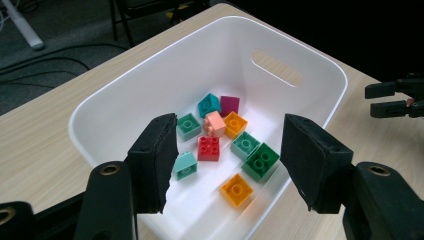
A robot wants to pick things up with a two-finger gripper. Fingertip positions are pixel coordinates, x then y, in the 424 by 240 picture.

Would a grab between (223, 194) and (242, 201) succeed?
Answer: No

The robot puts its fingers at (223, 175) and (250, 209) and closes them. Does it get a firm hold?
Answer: Yes

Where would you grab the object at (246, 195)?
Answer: [[223, 175], [248, 211]]

